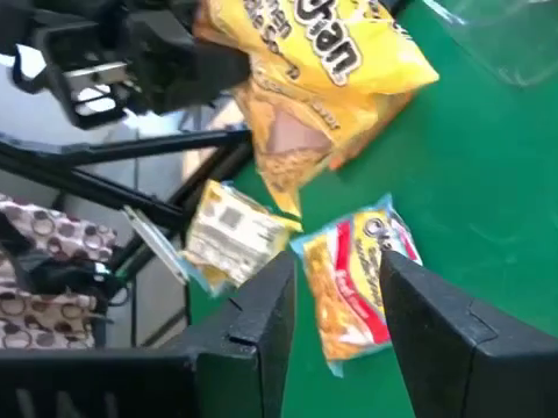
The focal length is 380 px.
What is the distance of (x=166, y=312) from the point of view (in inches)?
88.91

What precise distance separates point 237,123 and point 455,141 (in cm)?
32.3

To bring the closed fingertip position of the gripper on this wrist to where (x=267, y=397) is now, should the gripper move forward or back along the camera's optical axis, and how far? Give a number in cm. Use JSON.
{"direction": "back", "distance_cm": 4.2}

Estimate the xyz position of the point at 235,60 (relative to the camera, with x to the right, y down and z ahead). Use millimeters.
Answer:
(-23, -80, 206)

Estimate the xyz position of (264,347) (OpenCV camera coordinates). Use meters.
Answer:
(-0.002, 0.022, 0.061)

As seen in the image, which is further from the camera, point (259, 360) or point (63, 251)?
point (63, 251)

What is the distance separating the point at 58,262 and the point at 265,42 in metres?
0.700

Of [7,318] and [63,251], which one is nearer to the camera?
[7,318]

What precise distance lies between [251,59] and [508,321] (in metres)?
0.172

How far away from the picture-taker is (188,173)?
687mm

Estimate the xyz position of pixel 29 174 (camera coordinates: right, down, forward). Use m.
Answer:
(-0.334, -0.046, 0.535)

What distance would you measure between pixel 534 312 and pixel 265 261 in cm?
28.3

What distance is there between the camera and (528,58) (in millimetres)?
331

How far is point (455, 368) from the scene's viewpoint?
0.064 metres

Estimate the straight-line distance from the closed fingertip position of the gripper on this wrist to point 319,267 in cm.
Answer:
27.1

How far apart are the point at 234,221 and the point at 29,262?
0.459 meters

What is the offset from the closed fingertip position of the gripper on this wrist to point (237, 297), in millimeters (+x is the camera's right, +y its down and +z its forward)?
(-27, -1, -31)

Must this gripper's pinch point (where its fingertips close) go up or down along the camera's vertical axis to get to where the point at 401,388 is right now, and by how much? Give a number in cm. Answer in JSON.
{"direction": "down", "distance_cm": 13.1}

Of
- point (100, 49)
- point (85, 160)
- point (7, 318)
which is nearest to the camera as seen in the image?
point (100, 49)

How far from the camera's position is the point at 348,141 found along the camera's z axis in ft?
0.563

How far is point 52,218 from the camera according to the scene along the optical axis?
9.435 ft

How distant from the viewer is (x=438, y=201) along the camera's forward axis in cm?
34.5

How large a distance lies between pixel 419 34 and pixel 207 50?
33.4cm

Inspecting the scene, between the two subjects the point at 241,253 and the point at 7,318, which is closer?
the point at 241,253

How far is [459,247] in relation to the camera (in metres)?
0.315

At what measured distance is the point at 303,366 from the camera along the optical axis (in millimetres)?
388

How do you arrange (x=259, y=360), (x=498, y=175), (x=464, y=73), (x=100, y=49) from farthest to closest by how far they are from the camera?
(x=464, y=73), (x=498, y=175), (x=100, y=49), (x=259, y=360)
